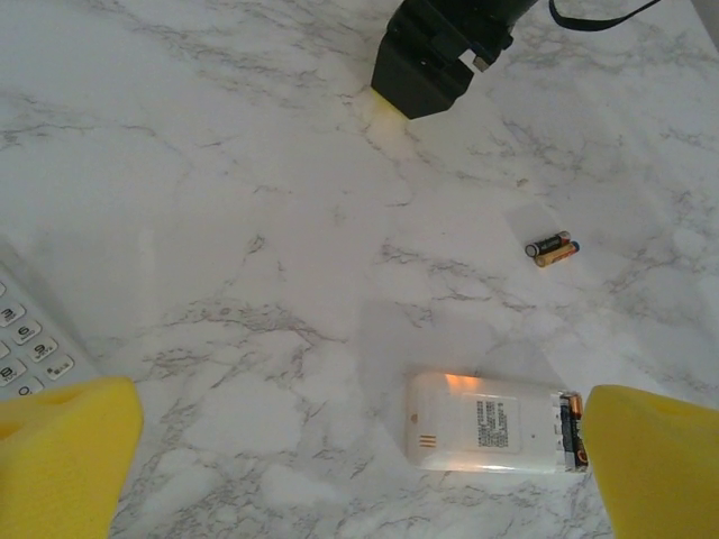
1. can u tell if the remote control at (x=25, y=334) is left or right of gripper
left
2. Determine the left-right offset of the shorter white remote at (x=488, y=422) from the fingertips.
7.3 cm right
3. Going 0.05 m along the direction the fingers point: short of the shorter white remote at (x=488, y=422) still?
yes
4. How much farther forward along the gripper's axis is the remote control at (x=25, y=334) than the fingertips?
7.9 cm
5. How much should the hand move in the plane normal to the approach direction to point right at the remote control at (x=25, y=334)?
14.6 cm left / 4.5 cm down
